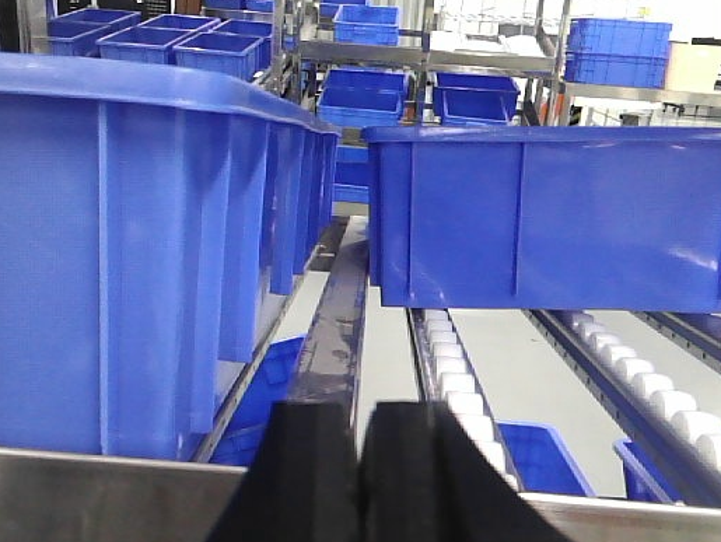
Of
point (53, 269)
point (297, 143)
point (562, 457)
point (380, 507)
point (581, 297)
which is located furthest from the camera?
point (562, 457)

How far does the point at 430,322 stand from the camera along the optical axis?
0.617 meters

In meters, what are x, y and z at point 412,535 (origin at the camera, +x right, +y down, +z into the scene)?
(0.006, 0.032, 0.083)

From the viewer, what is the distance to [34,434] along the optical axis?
282mm

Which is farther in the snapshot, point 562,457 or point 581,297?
point 562,457

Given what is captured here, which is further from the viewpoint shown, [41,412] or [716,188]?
[716,188]

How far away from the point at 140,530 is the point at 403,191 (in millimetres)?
409

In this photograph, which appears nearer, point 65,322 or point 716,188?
point 65,322

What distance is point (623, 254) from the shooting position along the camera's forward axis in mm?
632

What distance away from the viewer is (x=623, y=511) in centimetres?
26.7

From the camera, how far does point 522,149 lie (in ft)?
1.984

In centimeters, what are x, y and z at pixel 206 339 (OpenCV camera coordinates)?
(-6.6, 2.9, 29.4)

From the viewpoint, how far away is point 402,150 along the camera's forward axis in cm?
60.5

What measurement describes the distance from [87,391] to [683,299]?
54.3 cm

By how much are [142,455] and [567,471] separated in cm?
103.9

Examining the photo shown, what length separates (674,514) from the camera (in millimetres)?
267

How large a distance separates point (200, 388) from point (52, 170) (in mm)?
110

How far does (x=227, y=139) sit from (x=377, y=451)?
0.191 metres

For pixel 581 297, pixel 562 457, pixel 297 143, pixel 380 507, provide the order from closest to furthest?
pixel 380 507
pixel 297 143
pixel 581 297
pixel 562 457

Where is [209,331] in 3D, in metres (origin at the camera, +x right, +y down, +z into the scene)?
(-0.064, 0.026, 0.294)

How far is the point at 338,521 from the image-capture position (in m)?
0.081

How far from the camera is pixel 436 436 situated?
0.332 feet
